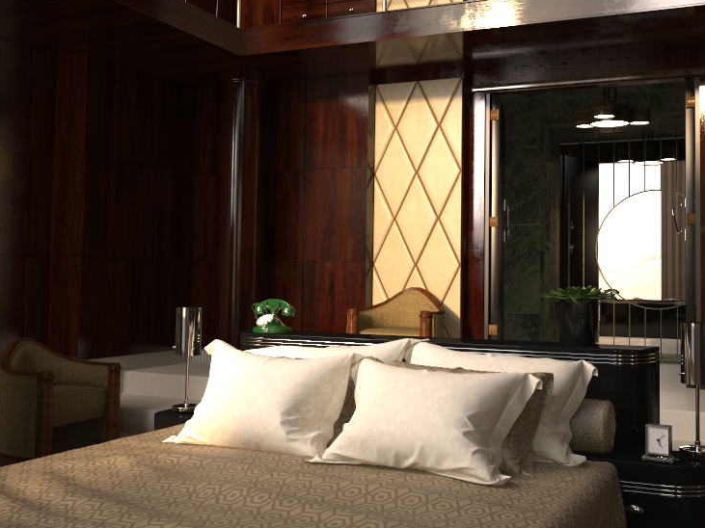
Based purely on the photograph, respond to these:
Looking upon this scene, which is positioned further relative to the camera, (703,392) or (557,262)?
(557,262)

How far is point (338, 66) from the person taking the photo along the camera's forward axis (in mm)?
5318

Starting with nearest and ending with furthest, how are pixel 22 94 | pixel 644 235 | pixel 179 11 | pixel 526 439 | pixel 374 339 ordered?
1. pixel 526 439
2. pixel 374 339
3. pixel 179 11
4. pixel 22 94
5. pixel 644 235

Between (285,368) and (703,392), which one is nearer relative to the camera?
(285,368)

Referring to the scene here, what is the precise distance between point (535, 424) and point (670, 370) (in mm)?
3825

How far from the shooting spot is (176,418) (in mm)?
3129

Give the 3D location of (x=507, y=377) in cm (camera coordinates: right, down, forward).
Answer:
(41, 30, 225)

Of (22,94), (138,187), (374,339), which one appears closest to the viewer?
(374,339)

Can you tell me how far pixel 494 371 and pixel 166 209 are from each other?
3691mm

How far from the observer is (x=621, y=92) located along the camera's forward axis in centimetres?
631

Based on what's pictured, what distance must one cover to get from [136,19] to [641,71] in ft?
9.40

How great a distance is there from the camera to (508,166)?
6779 mm

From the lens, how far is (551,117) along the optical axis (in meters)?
6.63

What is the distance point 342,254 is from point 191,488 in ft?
11.7

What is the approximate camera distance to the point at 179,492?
1.99 m

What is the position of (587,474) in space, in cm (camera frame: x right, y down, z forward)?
(61, 55, 221)

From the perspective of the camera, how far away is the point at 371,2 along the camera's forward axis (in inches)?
222

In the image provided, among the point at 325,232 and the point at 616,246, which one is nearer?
the point at 325,232

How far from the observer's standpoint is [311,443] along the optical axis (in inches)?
92.6

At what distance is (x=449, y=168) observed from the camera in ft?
17.4

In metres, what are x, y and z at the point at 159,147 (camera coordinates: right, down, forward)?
(-1.28, -0.77, 5.71)

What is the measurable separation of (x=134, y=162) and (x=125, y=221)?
384mm

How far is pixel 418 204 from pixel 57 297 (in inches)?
88.6
